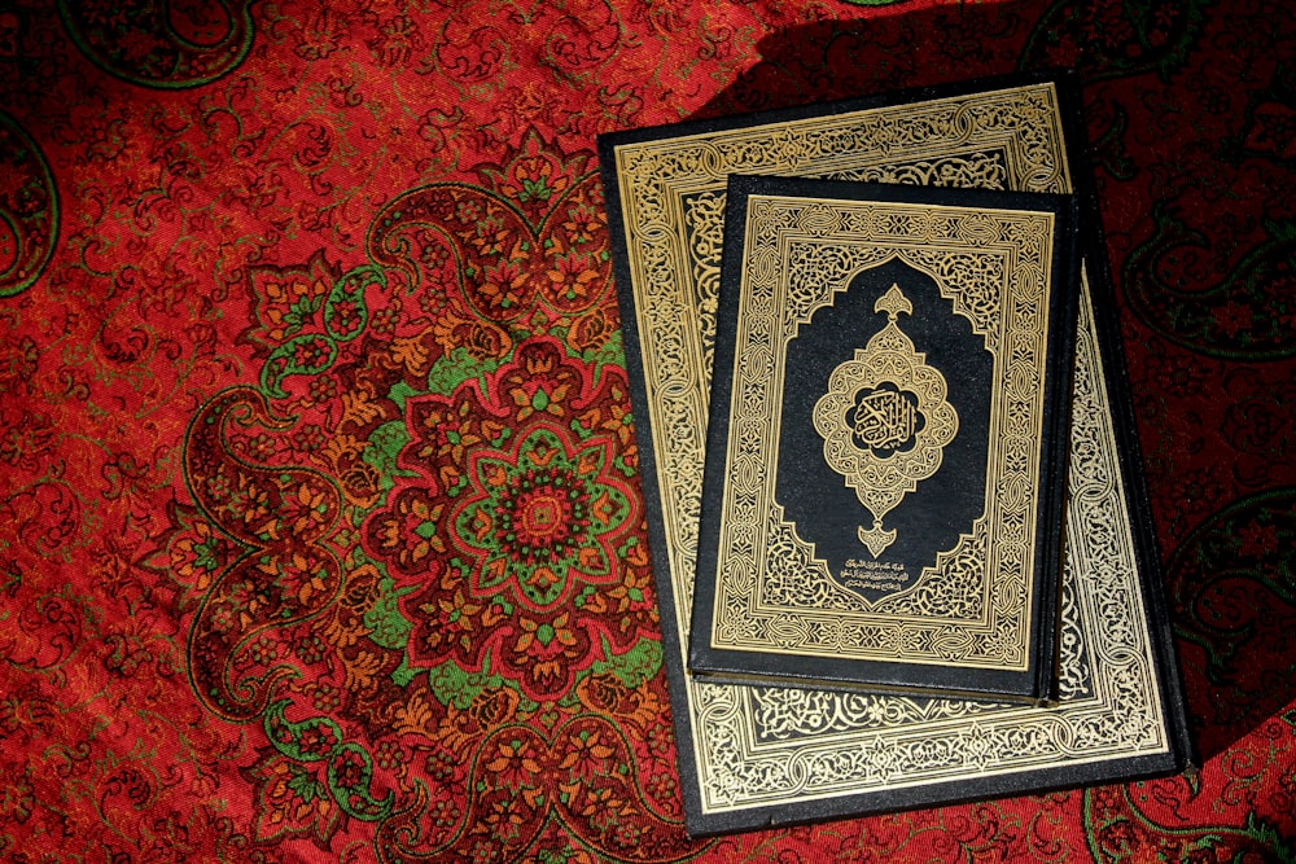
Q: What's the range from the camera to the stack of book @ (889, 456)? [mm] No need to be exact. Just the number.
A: 425
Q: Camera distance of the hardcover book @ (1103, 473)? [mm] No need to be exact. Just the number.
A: 430
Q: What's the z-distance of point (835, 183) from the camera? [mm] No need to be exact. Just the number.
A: 435
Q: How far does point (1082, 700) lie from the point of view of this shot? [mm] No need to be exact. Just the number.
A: 423
